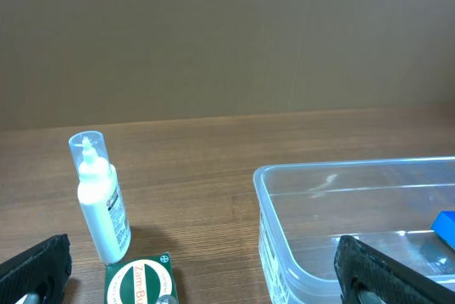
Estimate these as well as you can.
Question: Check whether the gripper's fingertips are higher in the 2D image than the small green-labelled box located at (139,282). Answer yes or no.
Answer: yes

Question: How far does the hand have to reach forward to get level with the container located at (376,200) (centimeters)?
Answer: 17.7 centimeters

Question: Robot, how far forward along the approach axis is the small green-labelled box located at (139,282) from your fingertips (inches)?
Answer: 3.8 inches

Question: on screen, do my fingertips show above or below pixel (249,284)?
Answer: above

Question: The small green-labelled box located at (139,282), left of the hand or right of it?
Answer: left

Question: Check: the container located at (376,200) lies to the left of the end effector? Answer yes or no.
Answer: no

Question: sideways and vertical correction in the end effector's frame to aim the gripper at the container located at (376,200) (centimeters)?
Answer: 18.9 centimeters right and 10.9 centimeters down

